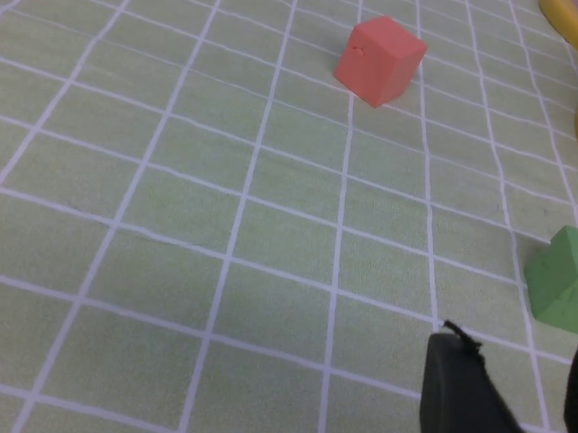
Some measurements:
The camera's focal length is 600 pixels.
The estimated depth of the surface at column 504, row 246 from the camera is 12 in.
Along the camera's viewing axis, the surface at column 546, row 354 is 11 in out.
A straight line from the surface at column 546, row 354 to the surface at column 405, row 125 would be 6 in long.
The distance from the camera to the surface at column 405, row 125 is 14 in.
The distance between the lens and the surface at column 522, row 78 is 18 in.
The z-distance from the camera to the surface at column 291, row 184 is 12 in.
Measured point to point, the surface at column 494, row 292 and the surface at column 522, row 78 are 9 in apart.
